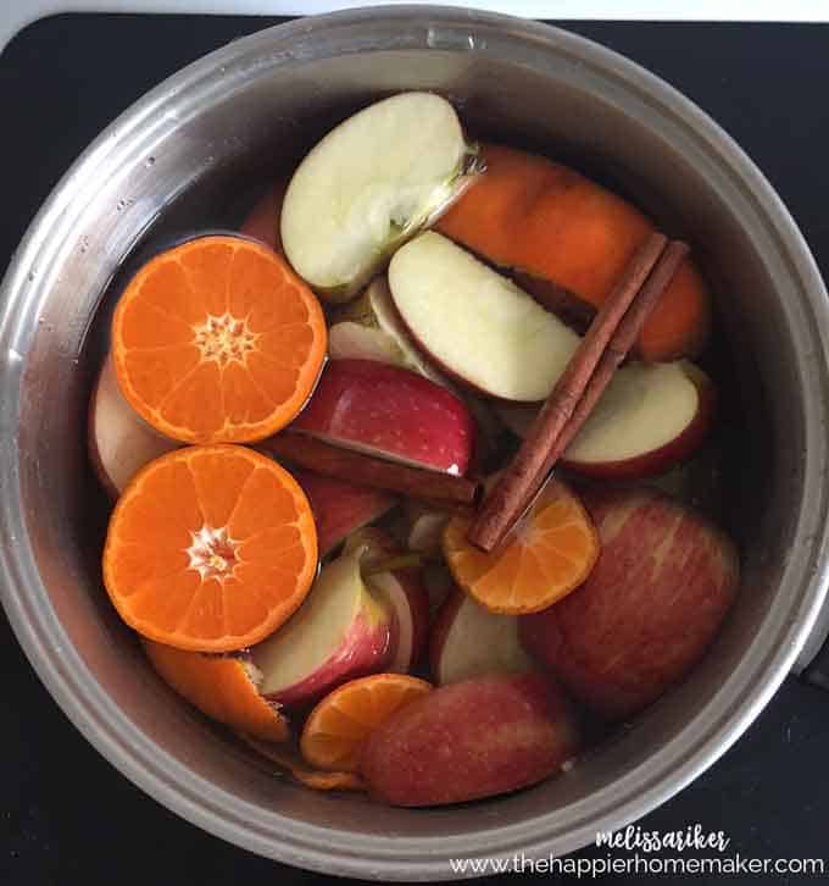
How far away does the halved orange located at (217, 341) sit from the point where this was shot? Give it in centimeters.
43 cm.
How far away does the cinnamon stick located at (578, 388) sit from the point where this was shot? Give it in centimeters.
43 cm.
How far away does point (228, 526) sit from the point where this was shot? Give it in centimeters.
42 cm.
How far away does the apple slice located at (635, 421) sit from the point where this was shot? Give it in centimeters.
43 cm.
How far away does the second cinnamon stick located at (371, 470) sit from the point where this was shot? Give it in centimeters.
43 cm.
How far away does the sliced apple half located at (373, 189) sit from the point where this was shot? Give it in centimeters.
43 cm.
